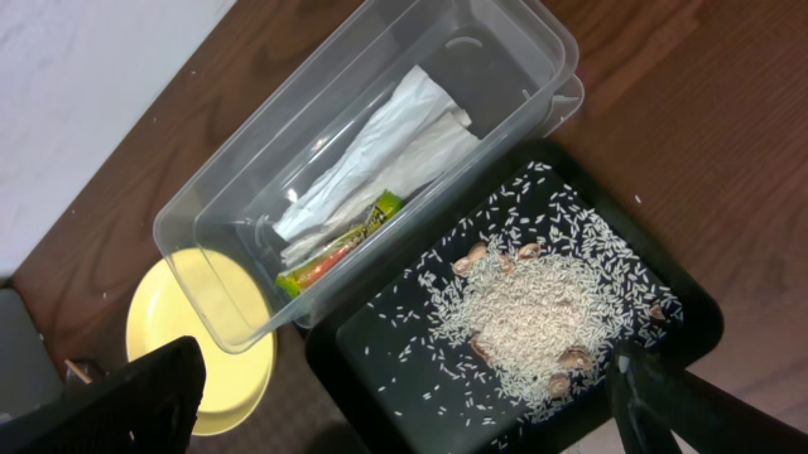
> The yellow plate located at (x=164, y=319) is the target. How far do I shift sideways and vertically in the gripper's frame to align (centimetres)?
left by 26.1, then down by 20.8
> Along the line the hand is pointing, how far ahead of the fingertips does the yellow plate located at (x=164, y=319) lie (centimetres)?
28.9
